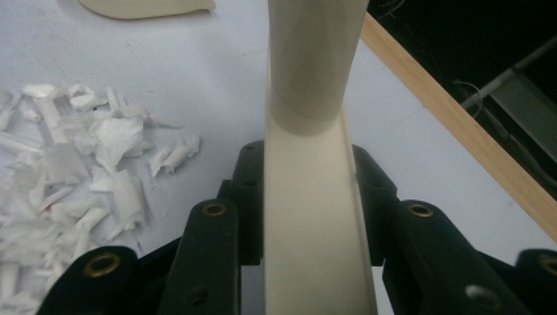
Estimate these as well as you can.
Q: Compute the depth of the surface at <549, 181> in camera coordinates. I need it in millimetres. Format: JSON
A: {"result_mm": 1350}
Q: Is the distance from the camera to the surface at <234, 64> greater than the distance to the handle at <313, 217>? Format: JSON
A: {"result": true}
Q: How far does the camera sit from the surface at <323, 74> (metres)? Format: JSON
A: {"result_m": 0.083}
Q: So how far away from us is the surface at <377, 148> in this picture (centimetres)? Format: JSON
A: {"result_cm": 23.9}
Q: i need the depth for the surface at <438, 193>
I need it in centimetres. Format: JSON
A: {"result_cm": 23.7}
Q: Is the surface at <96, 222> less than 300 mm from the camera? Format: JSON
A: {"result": true}
